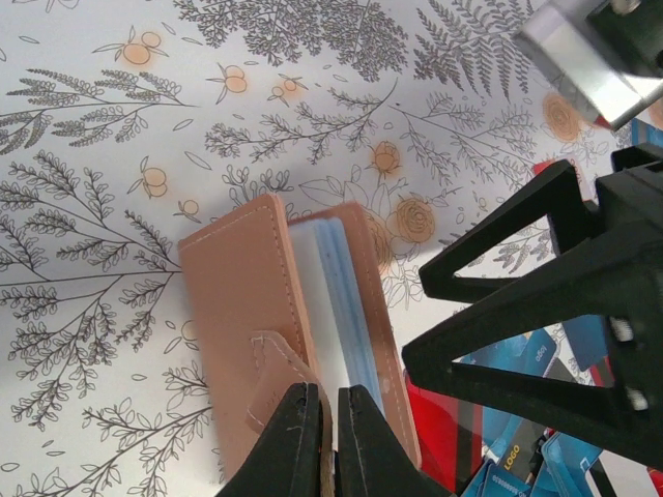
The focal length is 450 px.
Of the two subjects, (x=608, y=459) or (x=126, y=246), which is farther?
(x=608, y=459)

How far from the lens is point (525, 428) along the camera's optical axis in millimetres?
264

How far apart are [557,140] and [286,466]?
0.343m

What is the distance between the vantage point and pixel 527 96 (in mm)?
331

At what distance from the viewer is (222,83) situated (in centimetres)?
22.2

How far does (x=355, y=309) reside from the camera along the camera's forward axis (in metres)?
0.164

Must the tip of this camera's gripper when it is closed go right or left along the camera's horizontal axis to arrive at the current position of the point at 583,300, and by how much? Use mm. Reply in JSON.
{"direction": "right", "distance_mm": 64}

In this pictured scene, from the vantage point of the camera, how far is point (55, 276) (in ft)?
0.566

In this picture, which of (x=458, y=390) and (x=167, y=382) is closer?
(x=458, y=390)

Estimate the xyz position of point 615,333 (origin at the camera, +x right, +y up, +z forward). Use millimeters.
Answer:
(73, -22, 116)

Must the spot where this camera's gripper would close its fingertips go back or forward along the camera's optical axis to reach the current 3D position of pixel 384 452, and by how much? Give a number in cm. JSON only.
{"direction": "back", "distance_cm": 3.1}

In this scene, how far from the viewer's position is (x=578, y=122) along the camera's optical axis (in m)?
0.352

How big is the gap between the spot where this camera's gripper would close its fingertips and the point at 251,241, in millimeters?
68

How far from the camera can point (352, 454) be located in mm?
65

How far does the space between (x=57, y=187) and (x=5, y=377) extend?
0.245ft

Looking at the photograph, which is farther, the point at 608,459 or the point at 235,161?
the point at 608,459

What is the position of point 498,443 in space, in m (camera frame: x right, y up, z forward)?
(0.094, -0.110, 0.253)

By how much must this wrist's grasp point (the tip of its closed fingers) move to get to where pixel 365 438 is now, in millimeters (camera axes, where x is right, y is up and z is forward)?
(6, 5, -27)

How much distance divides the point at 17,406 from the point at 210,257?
88 mm

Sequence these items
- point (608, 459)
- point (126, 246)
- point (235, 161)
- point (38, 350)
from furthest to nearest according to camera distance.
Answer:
point (608, 459) > point (235, 161) > point (126, 246) > point (38, 350)

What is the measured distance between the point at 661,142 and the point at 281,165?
36.3 cm

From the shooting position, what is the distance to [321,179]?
0.237 meters

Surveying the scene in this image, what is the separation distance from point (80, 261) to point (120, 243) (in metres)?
0.017

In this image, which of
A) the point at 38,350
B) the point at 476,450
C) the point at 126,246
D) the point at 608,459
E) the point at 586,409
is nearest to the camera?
the point at 586,409

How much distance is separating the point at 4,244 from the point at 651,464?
0.735 feet

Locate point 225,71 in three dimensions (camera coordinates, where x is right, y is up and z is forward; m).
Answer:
(-0.054, 0.089, 0.224)

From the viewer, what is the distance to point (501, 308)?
0.419 feet
